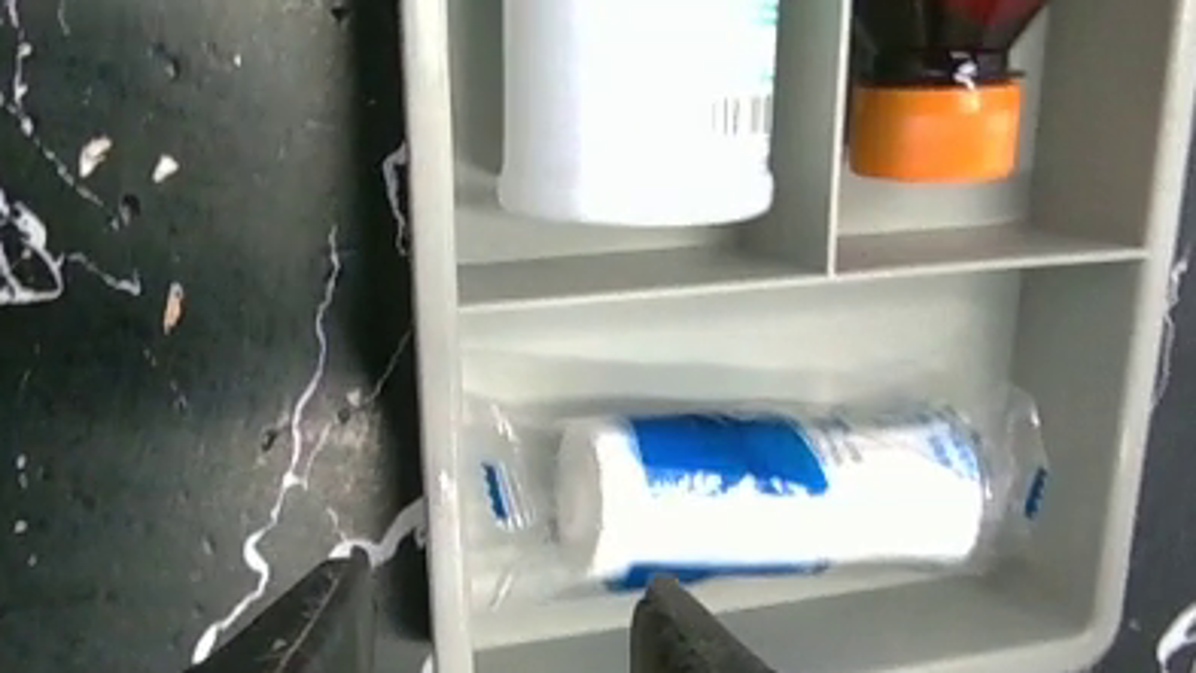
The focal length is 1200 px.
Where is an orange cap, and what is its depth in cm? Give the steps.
Position in the image: (929, 135)
Edge pixels: (935, 86), (935, 181)
Apparent size = 181 - 86 = 95 px
Actual size ≈ 1.6 cm
Depth = focal length · actual size / apparent size = 1200 · 1.6 / 95 = 20.2 cm
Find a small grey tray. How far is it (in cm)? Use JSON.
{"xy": [1036, 251], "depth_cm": 22.1}
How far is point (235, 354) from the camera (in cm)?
21.7
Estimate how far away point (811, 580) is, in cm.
26.2
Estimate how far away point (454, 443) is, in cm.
19.6
